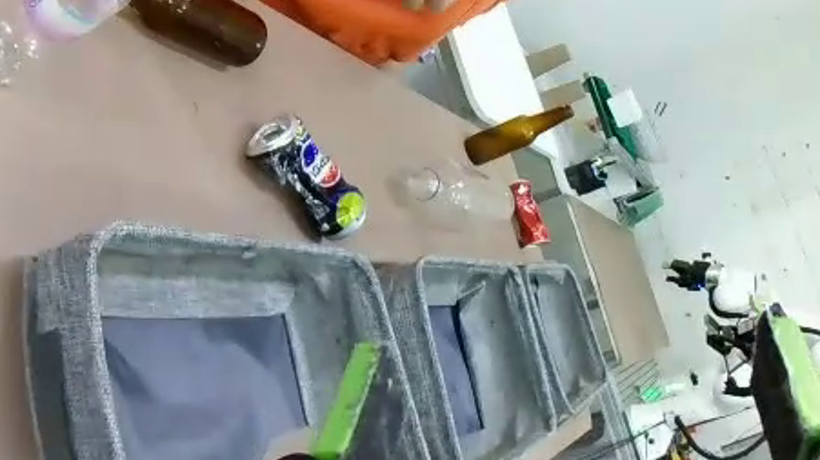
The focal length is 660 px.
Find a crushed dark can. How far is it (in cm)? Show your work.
Position in the image: (284, 150)
Opposite edges: (263, 126), (356, 229)
Apparent span = √((356 − 263)² + (229 − 126)²) = 139 px
Real span ≈ 13.0 cm
Distance = focal length × real span ÷ apparent span = 660 × 13.0 ÷ 139 = 61.7 cm
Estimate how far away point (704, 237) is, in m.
3.82
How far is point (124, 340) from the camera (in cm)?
37.1
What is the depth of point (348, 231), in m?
0.63
